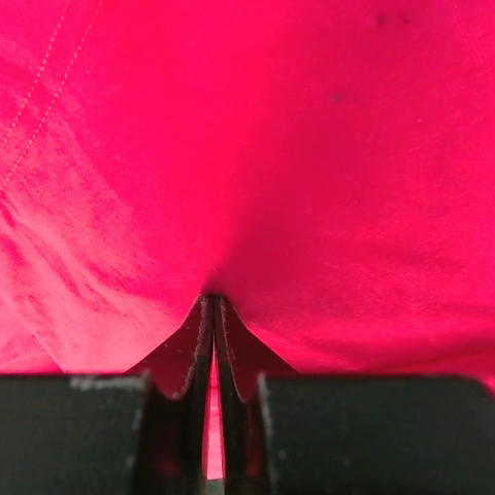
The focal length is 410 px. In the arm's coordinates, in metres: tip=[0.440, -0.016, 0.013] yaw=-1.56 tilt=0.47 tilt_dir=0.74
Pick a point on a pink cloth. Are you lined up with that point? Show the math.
Pink cloth: pixel (324, 164)
Spot straight below the gripper: (212, 304)
Error right in the picture ~ 0.034 m
Error up in the picture ~ 0.057 m
Picture right, in the arm's axes = (cos(yaw), sin(yaw)) = (cos(-1.56), sin(-1.56)) = (0.011, -1.000)
Picture up, in the arm's axes = (-sin(yaw), cos(yaw)) = (1.000, 0.011)
Move = error right * picture right + error up * picture up = 0.034 * (0.011, -1.000) + 0.057 * (1.000, 0.011) = (0.057, -0.033) m
Target = tip + move = (0.440, -0.016) + (0.057, -0.033) = (0.497, -0.049) m
Distance to move = sqrt(0.057**2 + (-0.033)**2) = 0.066 m
Lined up (within 0.02 m)? 0.066 >= 0.02, so no
